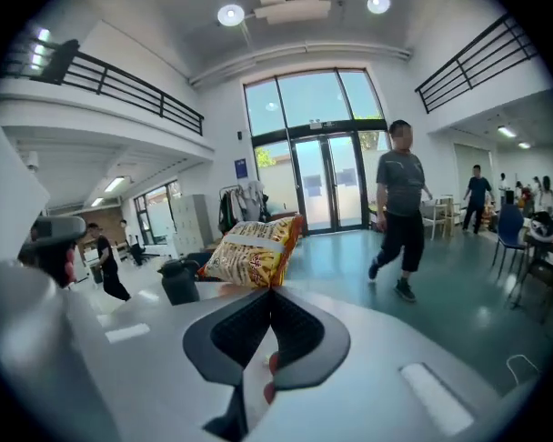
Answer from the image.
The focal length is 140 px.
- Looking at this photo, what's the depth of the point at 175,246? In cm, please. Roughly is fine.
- 337 cm
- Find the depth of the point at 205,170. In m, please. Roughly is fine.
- 3.18 m
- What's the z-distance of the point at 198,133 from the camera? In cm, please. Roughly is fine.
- 282 cm
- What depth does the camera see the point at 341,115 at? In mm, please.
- 2637 mm
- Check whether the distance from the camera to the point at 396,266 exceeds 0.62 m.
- yes
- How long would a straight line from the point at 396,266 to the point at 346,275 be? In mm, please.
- 756 mm
